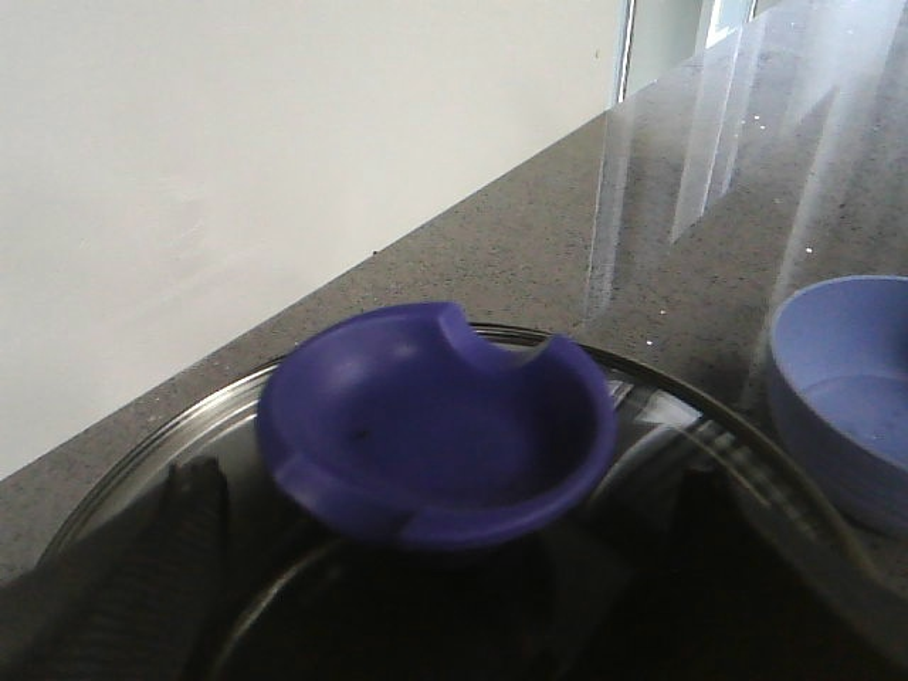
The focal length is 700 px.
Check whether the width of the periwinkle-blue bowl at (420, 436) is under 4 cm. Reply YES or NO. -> NO
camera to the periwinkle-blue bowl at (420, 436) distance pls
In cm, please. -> 14.2 cm
